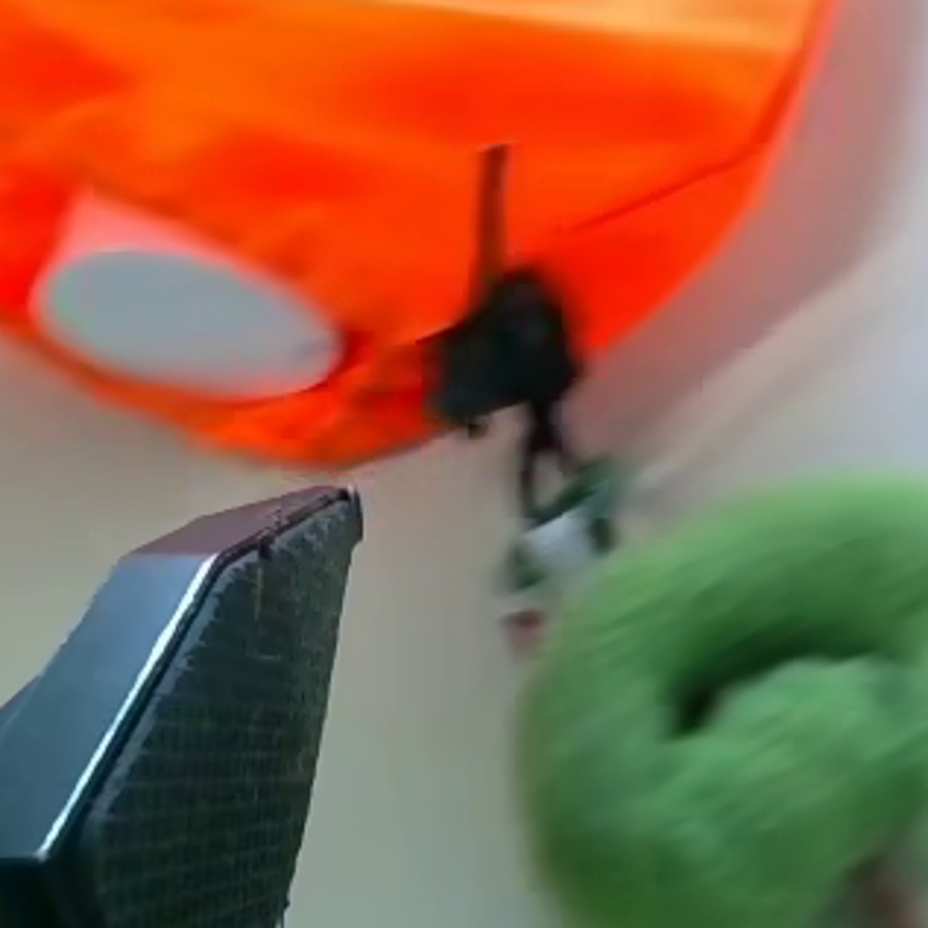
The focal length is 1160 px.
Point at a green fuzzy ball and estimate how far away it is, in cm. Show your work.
Pixel: (803, 683)
Endpoints: (772, 491), (846, 880)
Size in pixels = sqrt((846 - 772)^2 + (880 - 491)^2) = 396 px
Real size: about 4.6 cm
Depth = focal length * real size / size in pixels = 1160 * 4.6 / 396 = 13.5 cm
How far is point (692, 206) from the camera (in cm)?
17.9
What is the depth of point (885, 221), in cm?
20.4
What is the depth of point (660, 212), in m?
0.17
